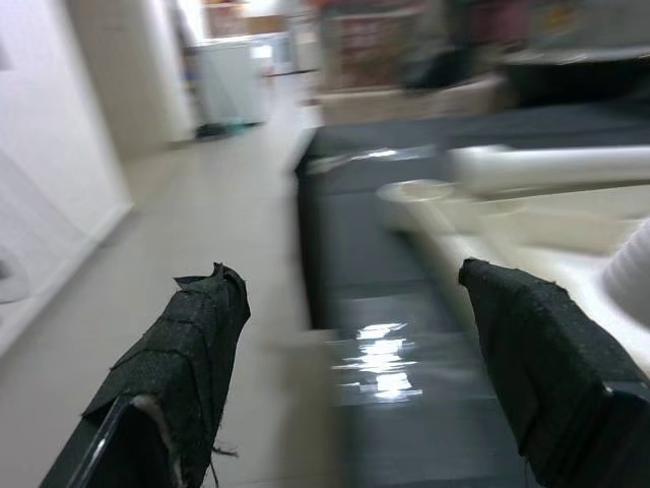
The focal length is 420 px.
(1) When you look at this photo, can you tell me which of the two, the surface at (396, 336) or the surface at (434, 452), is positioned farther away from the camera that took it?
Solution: The surface at (396, 336).
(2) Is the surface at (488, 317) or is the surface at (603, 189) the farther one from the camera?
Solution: The surface at (603, 189).
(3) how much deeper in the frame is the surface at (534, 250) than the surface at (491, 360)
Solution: Approx. 269 mm.
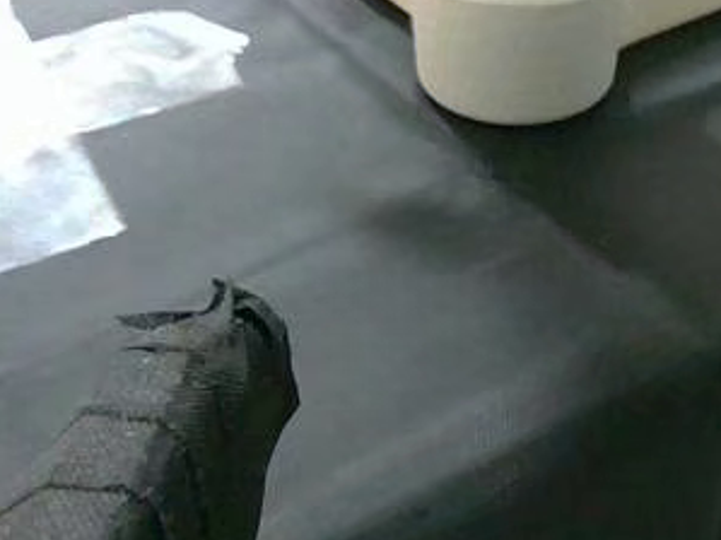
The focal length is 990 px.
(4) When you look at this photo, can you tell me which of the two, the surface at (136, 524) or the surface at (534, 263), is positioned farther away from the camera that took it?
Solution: The surface at (534, 263).
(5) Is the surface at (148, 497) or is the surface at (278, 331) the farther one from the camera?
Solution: The surface at (278, 331).
